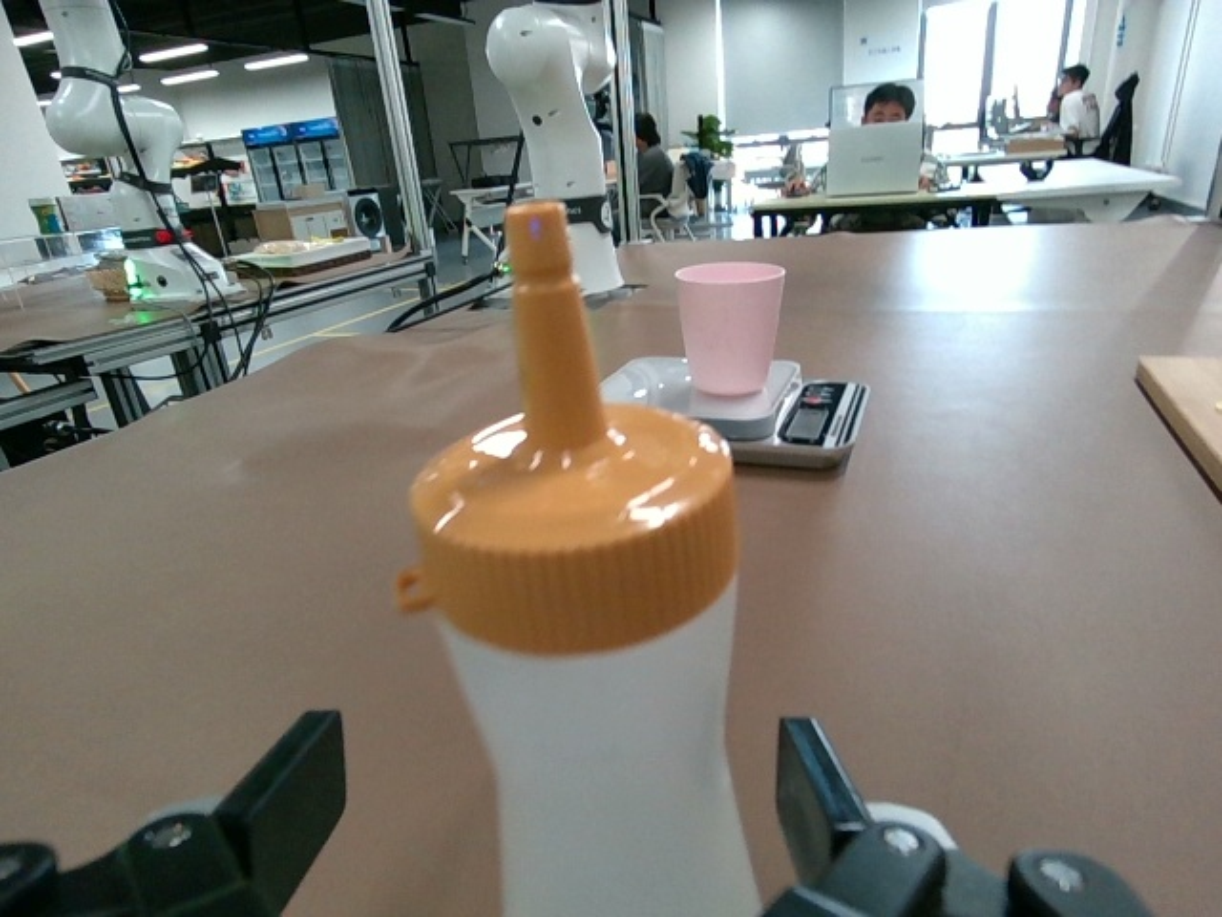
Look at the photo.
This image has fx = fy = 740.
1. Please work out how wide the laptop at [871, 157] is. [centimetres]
~30.5 centimetres
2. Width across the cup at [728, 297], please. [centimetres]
~6.4 centimetres
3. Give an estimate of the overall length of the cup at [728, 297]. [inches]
~3.9 inches
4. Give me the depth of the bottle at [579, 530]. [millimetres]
~101 millimetres
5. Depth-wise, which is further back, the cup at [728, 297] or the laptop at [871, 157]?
the laptop
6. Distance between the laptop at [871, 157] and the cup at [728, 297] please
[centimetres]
~243.6 centimetres
